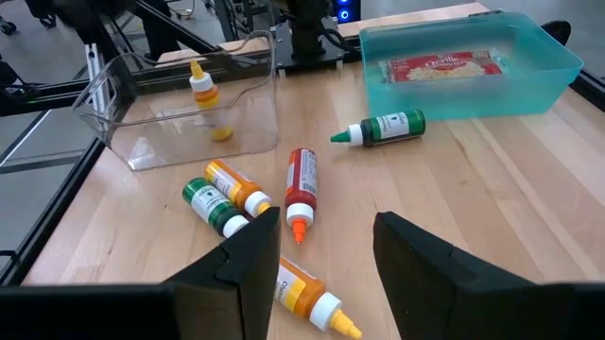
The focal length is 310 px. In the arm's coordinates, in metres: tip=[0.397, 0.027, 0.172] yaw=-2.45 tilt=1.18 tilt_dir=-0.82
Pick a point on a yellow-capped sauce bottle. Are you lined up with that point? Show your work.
Yellow-capped sauce bottle: at (201, 84)
Where the gripper would land if lowered vertically: below the image
Offset right in the image ≈ -0.166 m
Offset up in the image ≈ 0.323 m
Image right, in the arm's axes = (cos(yaw), sin(yaw)) = (cos(-2.45), sin(-2.45)) = (-0.770, -0.638)
Image up, in the arm's axes = (-sin(yaw), cos(yaw)) = (0.638, -0.770)
Move = offset right * image right + offset up * image up = -0.166 * (-0.770, -0.638) + 0.323 * (0.638, -0.770) = (0.334, -0.143) m
Goal = tip + move = (0.397, 0.027) + (0.334, -0.143) = (0.731, -0.116) m
Length of the move = sqrt(0.334^2 + (-0.143)^2) = 0.363 m
Lined up (within 0.02 m)? 0.363 >= 0.02, so no
